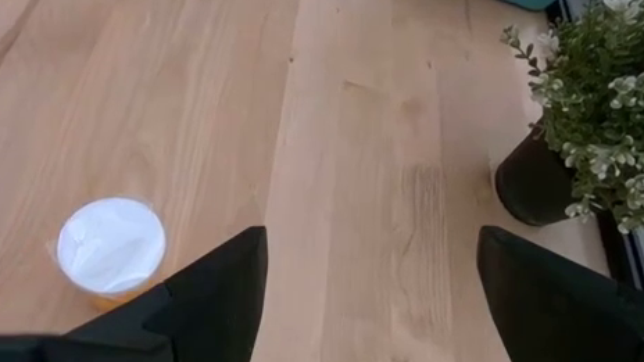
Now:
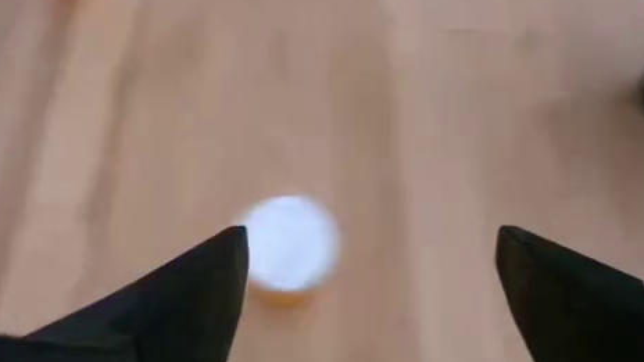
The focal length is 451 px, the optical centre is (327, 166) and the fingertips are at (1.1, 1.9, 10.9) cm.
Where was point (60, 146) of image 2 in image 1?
out of view
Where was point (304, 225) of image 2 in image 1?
[142, 232]
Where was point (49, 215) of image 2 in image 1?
out of view
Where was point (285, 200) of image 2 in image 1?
[128, 204]
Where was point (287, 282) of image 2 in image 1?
[105, 285]
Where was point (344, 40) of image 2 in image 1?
[245, 66]
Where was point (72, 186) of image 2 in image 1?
out of view
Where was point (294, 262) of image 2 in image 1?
[118, 267]
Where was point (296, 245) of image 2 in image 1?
[126, 250]
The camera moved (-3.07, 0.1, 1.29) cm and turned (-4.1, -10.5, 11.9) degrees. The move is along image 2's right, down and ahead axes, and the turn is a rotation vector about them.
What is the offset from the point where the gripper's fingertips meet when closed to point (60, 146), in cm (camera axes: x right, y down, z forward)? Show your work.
In image 1: out of view, so can't triangulate
Depth ≈ 28.6 cm
Right of the camera ≈ -17.1 cm
Down from the camera ≈ -1.3 cm
From the fingertips = (right, down, depth) − fingertips = (-17.1, -1.3, 28.6) − (1.1, 1.9, 10.9) = (-18.2, -3.2, 17.7) cm
Is that point where the fingertips would close? no
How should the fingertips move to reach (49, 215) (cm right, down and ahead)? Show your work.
In image 1: out of view, so can't triangulate
Depth ≈ 26.6 cm
Right of the camera ≈ -16.6 cm
Down from the camera ≈ 2.9 cm
From the fingertips = (right, down, depth) − fingertips = (-16.6, 2.9, 26.6) − (1.1, 1.9, 10.9) = (-17.7, 1.0, 15.7) cm
Is that point where the fingertips would close? no
